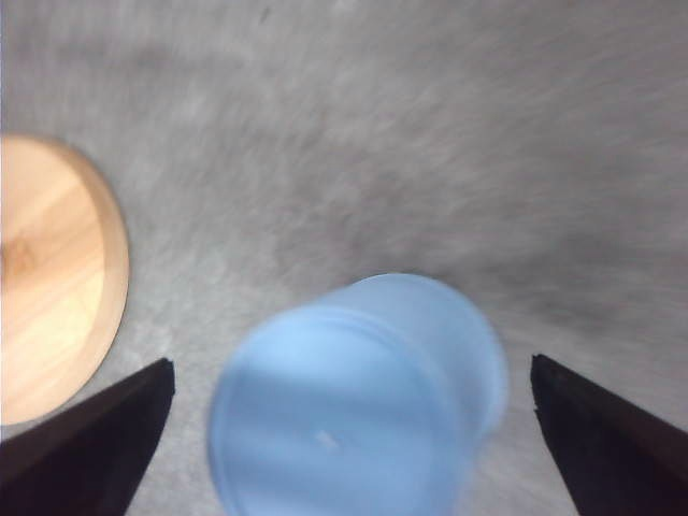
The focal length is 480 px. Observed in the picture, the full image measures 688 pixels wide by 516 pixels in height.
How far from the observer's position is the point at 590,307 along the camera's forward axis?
19.3cm

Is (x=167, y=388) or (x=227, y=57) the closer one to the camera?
(x=167, y=388)

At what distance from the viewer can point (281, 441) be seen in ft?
0.347

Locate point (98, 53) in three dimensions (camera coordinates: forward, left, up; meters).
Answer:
(0.260, 0.136, 0.108)

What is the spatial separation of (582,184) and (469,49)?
0.076 meters

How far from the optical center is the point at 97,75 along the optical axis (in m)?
0.258

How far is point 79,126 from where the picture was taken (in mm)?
258

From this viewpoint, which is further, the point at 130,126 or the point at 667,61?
the point at 130,126

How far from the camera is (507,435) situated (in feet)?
0.640

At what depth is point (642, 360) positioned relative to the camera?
0.614 ft

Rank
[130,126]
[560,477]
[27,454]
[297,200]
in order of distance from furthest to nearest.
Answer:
[130,126], [297,200], [560,477], [27,454]

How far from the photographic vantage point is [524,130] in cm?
20.6

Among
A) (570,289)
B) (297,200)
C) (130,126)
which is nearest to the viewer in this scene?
(570,289)

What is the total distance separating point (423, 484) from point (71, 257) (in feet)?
0.683

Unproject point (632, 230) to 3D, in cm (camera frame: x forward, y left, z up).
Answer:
(19.2, -11.0, 1.0)

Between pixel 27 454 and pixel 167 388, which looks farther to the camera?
pixel 167 388

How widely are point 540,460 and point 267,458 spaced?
131 mm

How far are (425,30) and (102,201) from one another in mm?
174

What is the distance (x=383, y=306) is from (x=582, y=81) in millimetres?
145

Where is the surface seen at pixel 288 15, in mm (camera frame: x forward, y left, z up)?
(237, 31, 117)

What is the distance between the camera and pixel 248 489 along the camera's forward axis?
0.107 meters

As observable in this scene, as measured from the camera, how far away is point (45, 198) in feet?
0.792

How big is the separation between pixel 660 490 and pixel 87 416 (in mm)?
99
